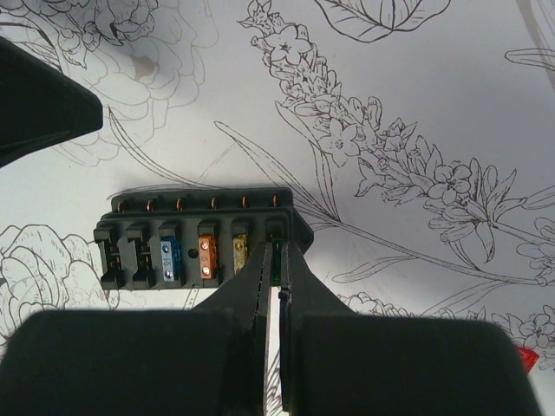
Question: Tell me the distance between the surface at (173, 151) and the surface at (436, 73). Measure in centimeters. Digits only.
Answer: 13.9

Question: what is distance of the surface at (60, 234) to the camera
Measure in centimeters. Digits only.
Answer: 18.9

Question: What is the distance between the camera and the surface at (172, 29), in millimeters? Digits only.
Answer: 167

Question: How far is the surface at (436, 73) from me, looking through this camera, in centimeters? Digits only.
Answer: 16.7

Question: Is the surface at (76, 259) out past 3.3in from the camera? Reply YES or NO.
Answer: YES

